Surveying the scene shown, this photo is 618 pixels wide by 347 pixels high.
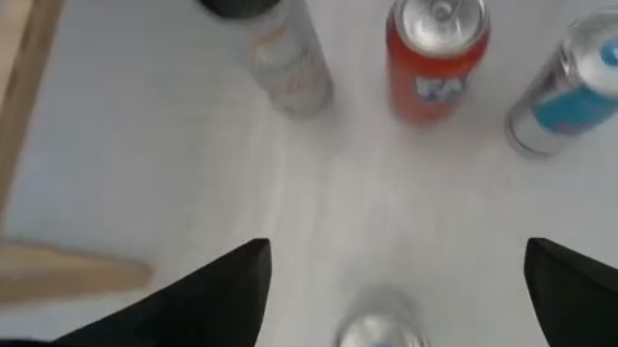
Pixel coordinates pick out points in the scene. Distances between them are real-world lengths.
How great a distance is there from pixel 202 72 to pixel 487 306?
319 millimetres

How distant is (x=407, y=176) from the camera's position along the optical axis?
346mm

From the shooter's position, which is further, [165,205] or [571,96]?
[165,205]

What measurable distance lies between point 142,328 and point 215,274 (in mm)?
21

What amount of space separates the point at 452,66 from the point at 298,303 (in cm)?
21.8

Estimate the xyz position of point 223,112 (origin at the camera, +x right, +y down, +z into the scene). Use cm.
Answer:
(-7.5, -5.4, 38.8)

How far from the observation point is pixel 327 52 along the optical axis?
1.249 ft

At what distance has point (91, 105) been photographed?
16.28 inches

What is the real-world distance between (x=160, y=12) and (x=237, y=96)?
0.389 ft

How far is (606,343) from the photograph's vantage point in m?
0.068

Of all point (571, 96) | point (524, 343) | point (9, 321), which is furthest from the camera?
point (9, 321)

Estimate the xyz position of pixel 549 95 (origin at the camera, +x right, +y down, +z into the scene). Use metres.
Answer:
(0.146, -0.048, 0.242)

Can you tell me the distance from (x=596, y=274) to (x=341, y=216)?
27.7cm

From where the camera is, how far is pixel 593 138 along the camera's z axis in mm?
323

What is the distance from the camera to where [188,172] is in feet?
1.256

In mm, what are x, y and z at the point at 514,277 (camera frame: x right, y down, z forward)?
(163, 82, 315)

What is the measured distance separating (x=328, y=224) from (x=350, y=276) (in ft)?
0.152

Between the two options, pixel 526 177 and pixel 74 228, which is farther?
pixel 74 228

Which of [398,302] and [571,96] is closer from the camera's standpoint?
[571,96]

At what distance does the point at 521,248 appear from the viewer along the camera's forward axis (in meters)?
0.318

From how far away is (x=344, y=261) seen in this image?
13.49 inches

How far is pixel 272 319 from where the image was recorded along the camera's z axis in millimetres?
345

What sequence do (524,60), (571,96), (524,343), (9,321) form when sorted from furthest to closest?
1. (9,321)
2. (524,60)
3. (524,343)
4. (571,96)
